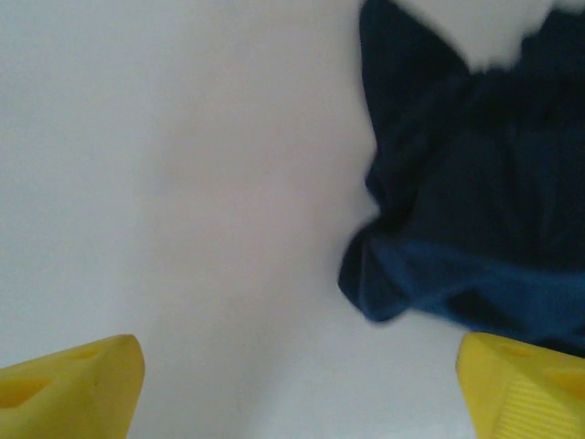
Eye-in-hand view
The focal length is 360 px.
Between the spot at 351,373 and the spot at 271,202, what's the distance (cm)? 11 cm
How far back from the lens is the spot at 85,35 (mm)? 243 mm
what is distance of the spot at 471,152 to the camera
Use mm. 167 mm
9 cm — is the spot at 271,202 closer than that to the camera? no
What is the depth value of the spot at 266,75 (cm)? 24 cm
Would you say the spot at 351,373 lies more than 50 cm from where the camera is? no
